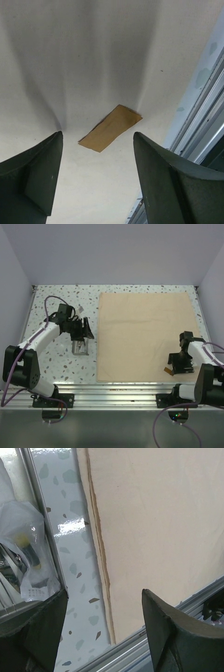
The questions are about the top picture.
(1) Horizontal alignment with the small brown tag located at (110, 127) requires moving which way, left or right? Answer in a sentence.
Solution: The small brown tag located at (110, 127) lies to the gripper's right.
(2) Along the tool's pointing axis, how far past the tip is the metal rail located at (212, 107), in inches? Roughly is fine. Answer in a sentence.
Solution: Depth-wise, along the approach, the metal rail located at (212, 107) lies in front of the fingers by 1 inch.
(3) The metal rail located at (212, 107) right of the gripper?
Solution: Yes
